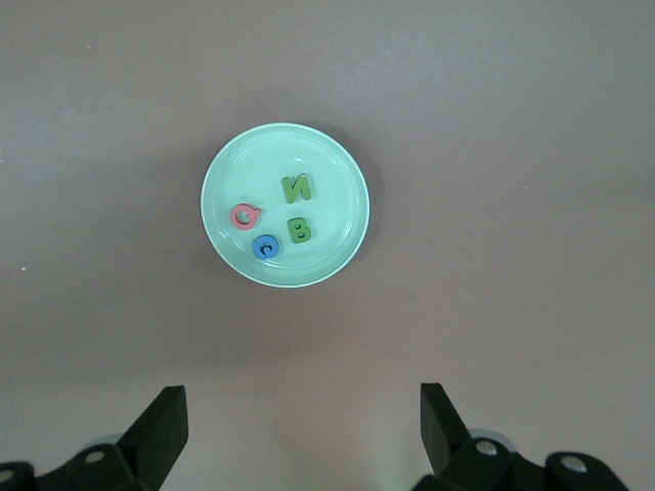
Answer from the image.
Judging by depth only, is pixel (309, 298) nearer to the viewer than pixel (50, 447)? yes
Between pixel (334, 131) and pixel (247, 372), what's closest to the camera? pixel (334, 131)
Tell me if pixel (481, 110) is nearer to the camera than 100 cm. yes
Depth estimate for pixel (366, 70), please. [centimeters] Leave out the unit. 43.8
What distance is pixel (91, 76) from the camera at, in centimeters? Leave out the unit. 44.2
